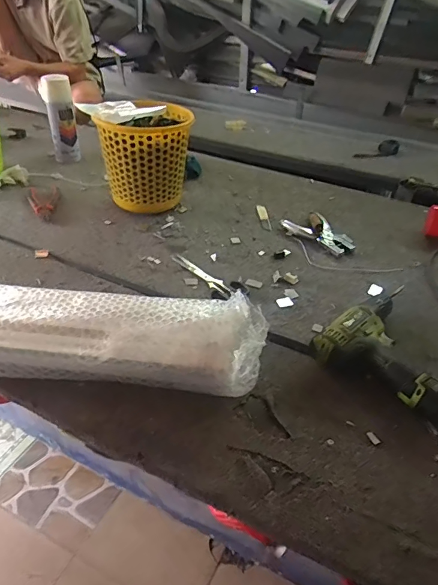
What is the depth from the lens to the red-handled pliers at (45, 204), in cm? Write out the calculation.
Edges: (44, 187), (44, 221)
Physical size across the view ≈ 7.3 cm
Apparent size = 221 - 187 = 34 px
Focal length ≈ 420 px
Depth = focal length * physical size / apparent size = 420 * 7.3 / 34 = 90.2 cm
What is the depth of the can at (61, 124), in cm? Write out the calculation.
Edges: (51, 74), (73, 163)
Physical size across the view ≈ 22.8 cm
Apparent size = sqrt((73 - 51)^2 + (163 - 74)^2) = 92 px
Depth = focal length * physical size / apparent size = 420 * 22.8 / 92 = 104.1 cm
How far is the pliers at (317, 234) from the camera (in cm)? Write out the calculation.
Edges: (281, 220), (352, 252)
Physical size across the view ≈ 16.5 cm
Apparent size = sqrt((352 - 281)^2 + (252 - 220)^2) = 78 px
Depth = focal length * physical size / apparent size = 420 * 16.5 / 78 = 88.8 cm
